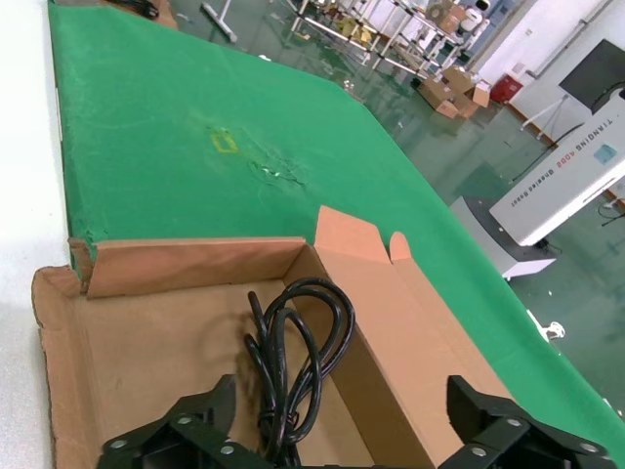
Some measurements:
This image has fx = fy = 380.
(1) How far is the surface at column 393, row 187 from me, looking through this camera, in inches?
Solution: 25.7
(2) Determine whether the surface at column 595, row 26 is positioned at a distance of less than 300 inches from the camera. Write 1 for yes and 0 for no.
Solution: 1
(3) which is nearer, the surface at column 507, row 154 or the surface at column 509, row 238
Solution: surface at column 509, row 238
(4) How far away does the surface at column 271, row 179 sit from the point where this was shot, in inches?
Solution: 19.0
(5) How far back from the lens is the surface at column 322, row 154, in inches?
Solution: 23.7
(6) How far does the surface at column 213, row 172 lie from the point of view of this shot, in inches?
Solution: 17.1
